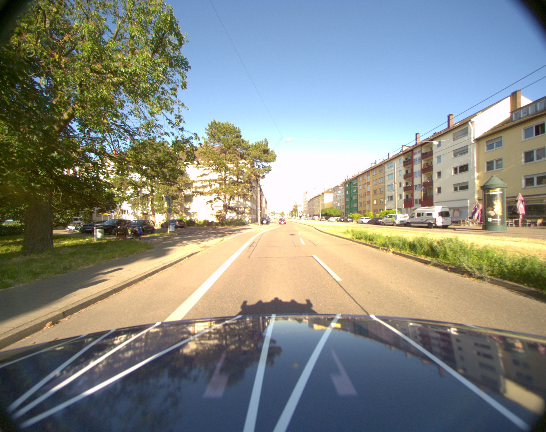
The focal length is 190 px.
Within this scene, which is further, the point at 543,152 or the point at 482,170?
the point at 482,170

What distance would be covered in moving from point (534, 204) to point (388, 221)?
16768 millimetres

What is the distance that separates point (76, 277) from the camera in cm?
522

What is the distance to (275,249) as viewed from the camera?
389 inches

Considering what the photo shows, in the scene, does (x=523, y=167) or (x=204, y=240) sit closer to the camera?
(x=204, y=240)

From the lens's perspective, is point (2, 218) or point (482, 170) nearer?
point (2, 218)

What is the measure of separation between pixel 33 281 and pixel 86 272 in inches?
39.3

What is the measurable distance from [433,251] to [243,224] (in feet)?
102

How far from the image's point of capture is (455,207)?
3143 centimetres

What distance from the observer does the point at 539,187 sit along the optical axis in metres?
21.5

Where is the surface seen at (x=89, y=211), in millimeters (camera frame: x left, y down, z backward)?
(12739, -449, -13204)

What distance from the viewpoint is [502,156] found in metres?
25.1

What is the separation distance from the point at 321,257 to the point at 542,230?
24197 mm

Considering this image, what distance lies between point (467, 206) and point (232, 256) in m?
37.6

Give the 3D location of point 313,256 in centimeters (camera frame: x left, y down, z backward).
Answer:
(-161, 158, -786)

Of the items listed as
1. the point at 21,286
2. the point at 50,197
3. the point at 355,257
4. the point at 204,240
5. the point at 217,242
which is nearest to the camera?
the point at 21,286

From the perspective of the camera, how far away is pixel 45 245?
761 centimetres

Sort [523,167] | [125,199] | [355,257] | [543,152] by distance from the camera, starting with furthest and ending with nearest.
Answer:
[125,199] > [523,167] > [543,152] > [355,257]

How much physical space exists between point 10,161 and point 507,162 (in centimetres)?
4239

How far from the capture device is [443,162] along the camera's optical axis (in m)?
33.0

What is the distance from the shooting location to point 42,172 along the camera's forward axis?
7.06 m

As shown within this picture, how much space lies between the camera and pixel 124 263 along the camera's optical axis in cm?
681

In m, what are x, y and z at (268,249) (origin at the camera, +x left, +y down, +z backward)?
(0.28, 1.62, -9.90)
